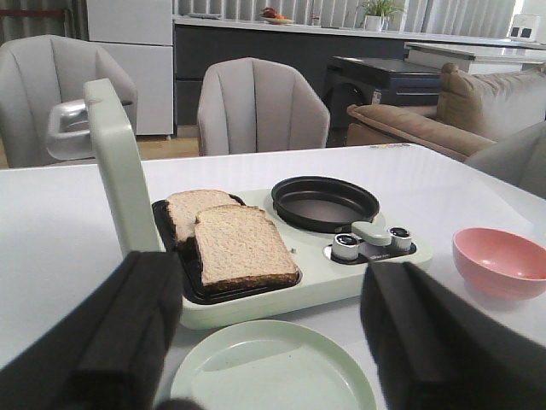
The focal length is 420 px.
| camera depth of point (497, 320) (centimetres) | 52.1 |
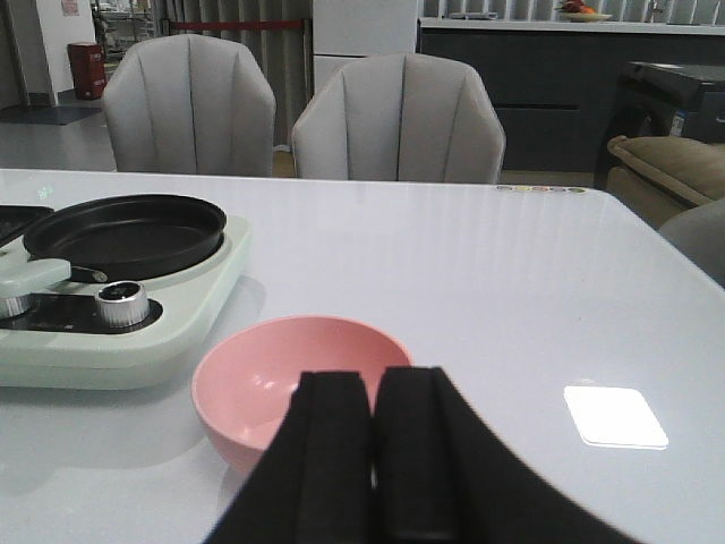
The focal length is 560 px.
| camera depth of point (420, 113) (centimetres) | 131.2 |
